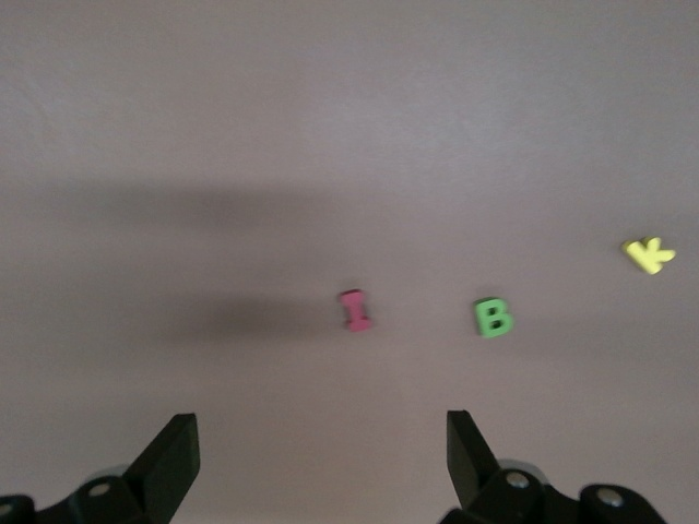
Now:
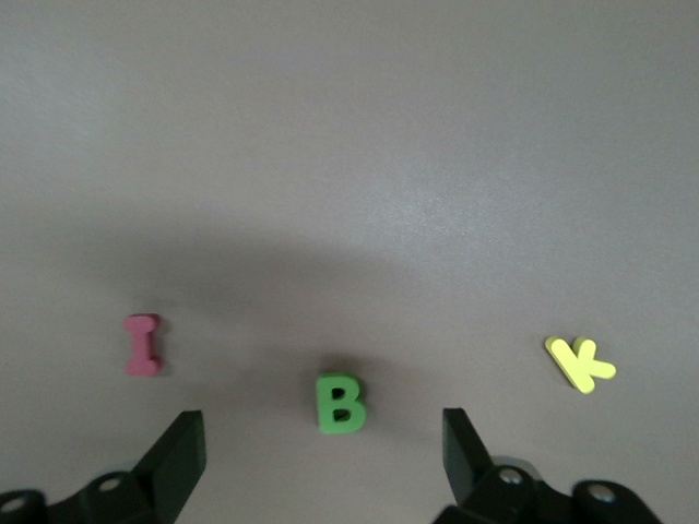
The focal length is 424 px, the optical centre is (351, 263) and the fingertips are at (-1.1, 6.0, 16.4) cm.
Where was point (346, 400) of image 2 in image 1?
[498, 313]
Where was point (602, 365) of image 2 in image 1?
[665, 252]
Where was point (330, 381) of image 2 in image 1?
[485, 304]
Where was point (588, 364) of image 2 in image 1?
[654, 254]
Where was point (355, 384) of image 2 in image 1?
[503, 302]
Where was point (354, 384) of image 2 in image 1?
[502, 303]
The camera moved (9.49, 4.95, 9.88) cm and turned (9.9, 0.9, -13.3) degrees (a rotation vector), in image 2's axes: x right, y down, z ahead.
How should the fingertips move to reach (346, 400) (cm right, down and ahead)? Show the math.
Same point in image 1: (498, 313)
Lens distortion: small
Corrected for the turn = (498, 313) rotated by (-9.9, -0.9, 13.3) degrees = (472, 422)
Disparity in x = 472 − 346 = 126 px
Pixels from centre = 472 − 351 = 121 px
Depth = (focal length × move right − pixels from centre × move ahead) / disparity = (424 × 9.49 − 121 × 9.88) / 126 = (4023.76 − 1195.48) / 126 = 2828.28 / 126 = 22.4 cm
Right of the camera = (x − centre x) × depth / focal length = (346 − 351) × 22.4 / 424 = -0.3 cm
Down from the camera = (y − centre y) × depth / focal length = (400 − 263) × 22.4 / 424 = 7.2 cm
From the fingertips = (right, down, depth) − fingertips = (-0.3, 7.2, 22.4) − (-1.1, 6.0, 16.4) = (0.8, 1.2, 6.0) cm
Between the fingers? no
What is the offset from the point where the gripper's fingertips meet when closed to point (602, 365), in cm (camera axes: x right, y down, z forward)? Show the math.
Same point in image 1: (665, 252)
Lens distortion: too large to triangulate
Depth by eye ≈ 21.9 cm
Right of the camera = (x − centre x) × depth / focal length = (602 − 351) × 21.9 / 424 = 13.0 cm
Down from the camera = (y − centre y) × depth / focal length = (365 − 263) × 21.9 / 424 = 5.3 cm
From the fingertips = (right, down, depth) − fingertips = (13.0, 5.3, 21.9) − (-1.1, 6.0, 16.4) = (14.1, -0.7, 5.5) cm
Between the fingers? no
